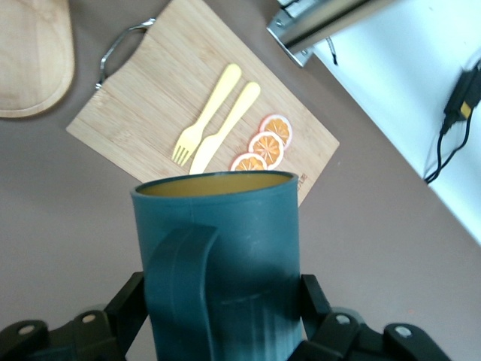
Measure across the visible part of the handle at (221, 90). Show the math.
Actual size: about 10.0 cm
Opposite edges: (200, 126), (237, 65)
Size in pixels = sqrt((237 - 200)^2 + (126 - 65)^2) = 71 px
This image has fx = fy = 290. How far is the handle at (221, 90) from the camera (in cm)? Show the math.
Depth = focal length * actual size / size in pixels = 290 * 10.0 / 71 = 40.8 cm
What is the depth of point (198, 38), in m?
0.38
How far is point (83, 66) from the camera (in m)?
0.35
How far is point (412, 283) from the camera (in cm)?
64.1
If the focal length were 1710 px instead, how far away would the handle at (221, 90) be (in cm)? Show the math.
Depth = focal length * actual size / size in pixels = 1710 * 10.0 / 71 = 240.8 cm
